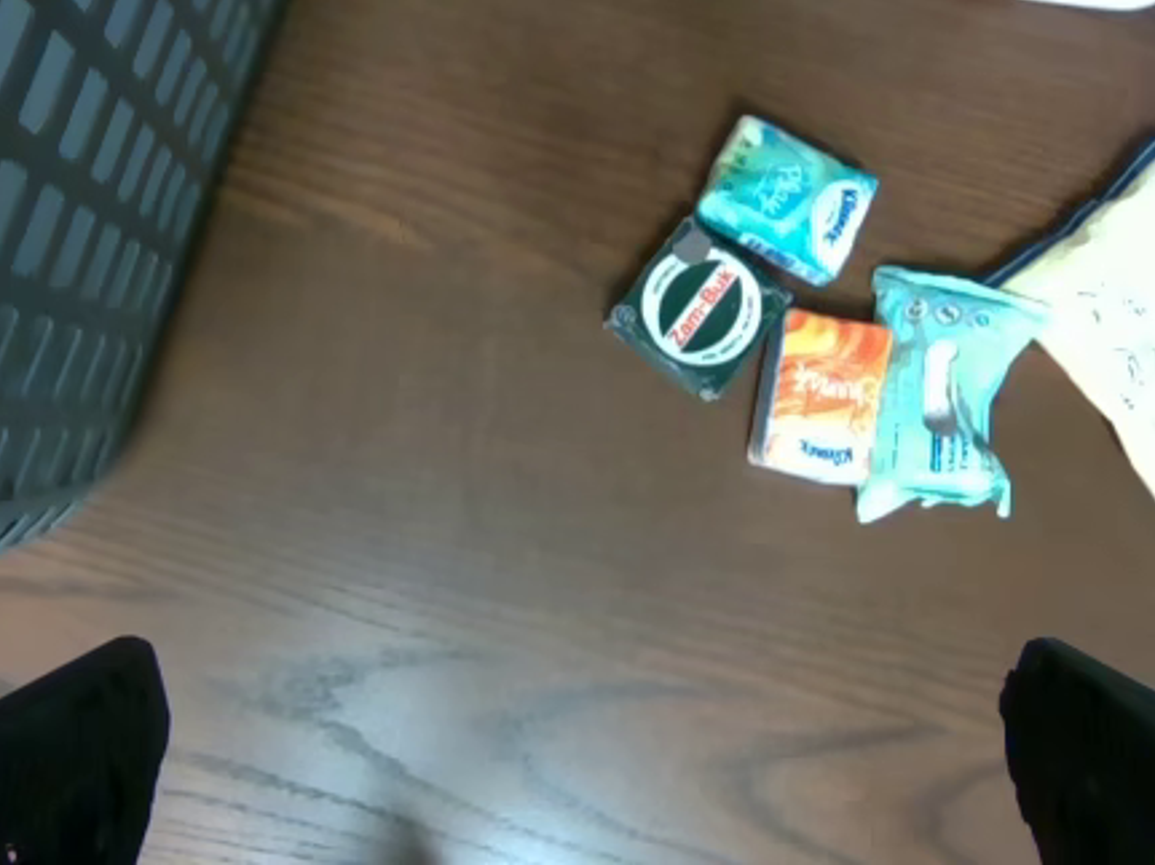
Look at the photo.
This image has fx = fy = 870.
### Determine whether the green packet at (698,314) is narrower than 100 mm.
Yes.

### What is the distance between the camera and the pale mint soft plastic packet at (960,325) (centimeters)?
Around 40.1 cm.

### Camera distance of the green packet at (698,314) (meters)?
Around 0.403 m.

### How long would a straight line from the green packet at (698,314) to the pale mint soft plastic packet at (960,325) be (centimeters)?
Around 12.2 cm.

